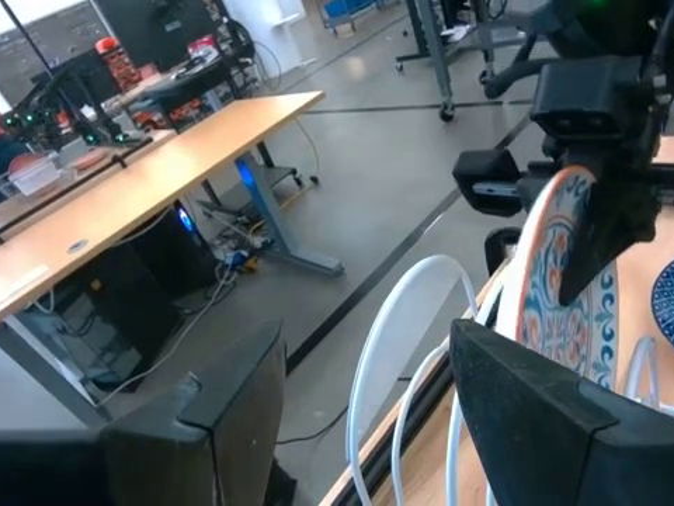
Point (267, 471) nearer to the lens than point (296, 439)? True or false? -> True.
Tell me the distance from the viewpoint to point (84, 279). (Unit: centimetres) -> 189
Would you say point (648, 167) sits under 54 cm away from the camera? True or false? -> True.
